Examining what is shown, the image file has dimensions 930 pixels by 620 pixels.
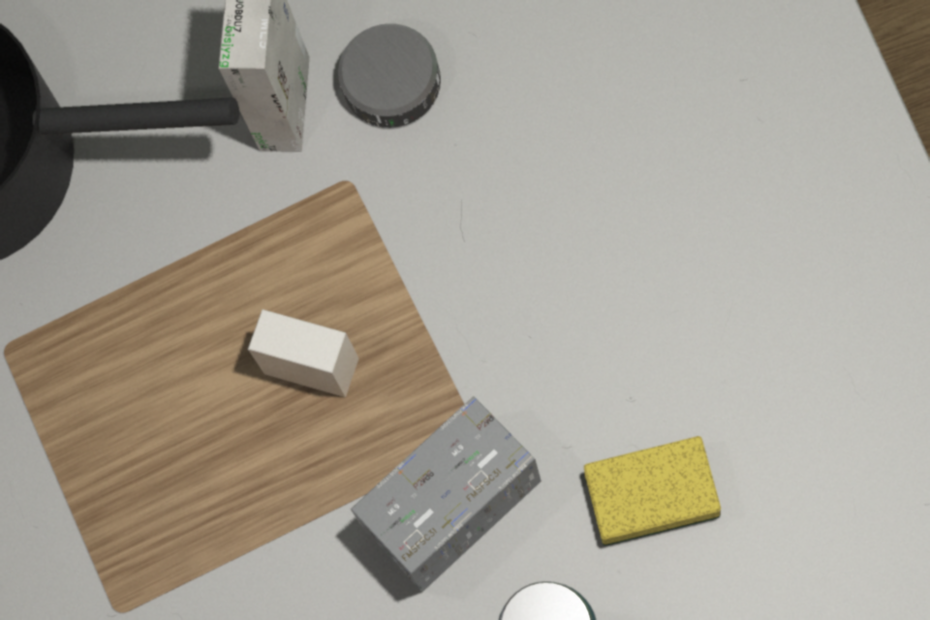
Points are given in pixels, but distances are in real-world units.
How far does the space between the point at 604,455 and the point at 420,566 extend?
0.189 m

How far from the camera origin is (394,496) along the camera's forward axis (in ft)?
5.602

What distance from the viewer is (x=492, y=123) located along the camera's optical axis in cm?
187.8

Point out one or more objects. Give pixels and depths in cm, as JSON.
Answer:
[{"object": "sponge", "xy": [652, 490], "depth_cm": 173.9}]

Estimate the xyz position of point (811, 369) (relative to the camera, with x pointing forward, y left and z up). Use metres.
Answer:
(1.787, -0.281, -0.048)

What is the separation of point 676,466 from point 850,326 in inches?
7.47

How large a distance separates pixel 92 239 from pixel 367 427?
0.966 feet

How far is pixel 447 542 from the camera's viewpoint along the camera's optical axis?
1.699 meters

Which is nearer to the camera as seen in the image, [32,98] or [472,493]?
[472,493]

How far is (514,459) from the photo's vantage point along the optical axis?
5.601ft

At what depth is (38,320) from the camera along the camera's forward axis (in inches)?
73.37

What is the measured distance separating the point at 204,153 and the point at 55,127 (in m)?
0.151

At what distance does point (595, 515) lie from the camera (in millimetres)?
1765

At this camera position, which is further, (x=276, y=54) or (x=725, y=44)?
(x=725, y=44)

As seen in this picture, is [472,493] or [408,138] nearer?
[472,493]

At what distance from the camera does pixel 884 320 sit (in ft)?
5.884

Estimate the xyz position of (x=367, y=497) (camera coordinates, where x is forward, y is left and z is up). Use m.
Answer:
(1.709, 0.075, -0.145)

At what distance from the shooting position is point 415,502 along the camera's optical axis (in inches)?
67.11
